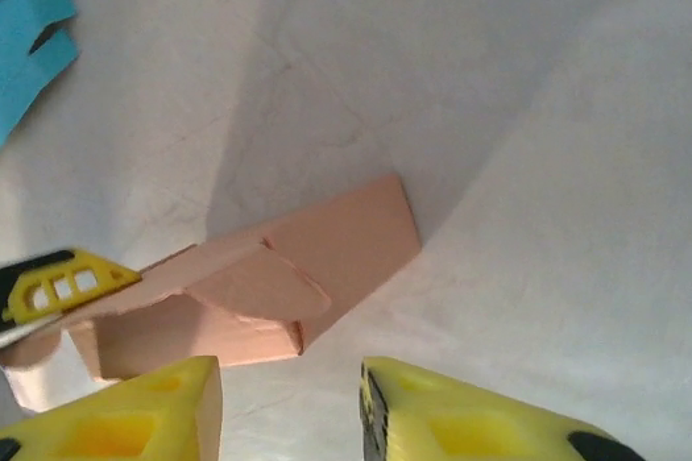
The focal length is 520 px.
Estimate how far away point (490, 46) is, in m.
0.214
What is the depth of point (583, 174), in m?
0.202
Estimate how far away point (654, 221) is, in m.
0.190
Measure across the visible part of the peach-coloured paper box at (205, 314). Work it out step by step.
Real span ≈ 17.4 cm
Edge pixels: (83, 359), (418, 238)
Span in the image = √((418 - 83)² + (359 - 238)²) = 356 px
